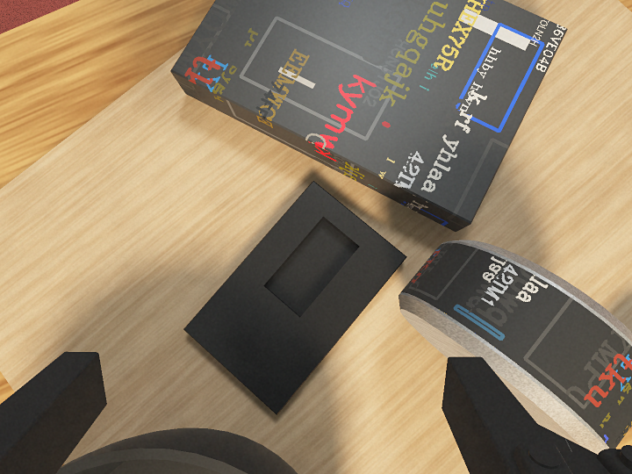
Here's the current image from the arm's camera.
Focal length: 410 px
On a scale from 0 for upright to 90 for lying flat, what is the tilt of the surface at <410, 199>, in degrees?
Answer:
Approx. 0 deg
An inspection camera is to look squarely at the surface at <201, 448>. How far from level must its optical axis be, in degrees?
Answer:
Approx. 2 deg
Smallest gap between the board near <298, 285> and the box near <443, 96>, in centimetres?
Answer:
Approx. 1.2 cm
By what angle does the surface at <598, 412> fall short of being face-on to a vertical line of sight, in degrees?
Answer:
Approx. 21 deg
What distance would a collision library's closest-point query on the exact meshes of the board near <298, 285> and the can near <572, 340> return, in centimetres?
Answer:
Approx. 1.6 cm
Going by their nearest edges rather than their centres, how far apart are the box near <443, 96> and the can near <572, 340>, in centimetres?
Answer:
Approx. 1.7 cm
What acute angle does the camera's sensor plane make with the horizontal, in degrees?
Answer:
Approx. 9 deg
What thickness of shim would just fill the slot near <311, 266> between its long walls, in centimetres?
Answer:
Approx. 2.3 cm
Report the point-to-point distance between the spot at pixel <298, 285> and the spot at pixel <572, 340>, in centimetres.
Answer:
Approx. 11.9 cm
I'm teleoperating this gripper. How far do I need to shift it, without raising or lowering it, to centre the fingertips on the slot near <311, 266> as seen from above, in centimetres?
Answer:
Approx. 3.6 cm
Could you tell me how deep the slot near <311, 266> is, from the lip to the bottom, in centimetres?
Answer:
Approx. 0.7 cm
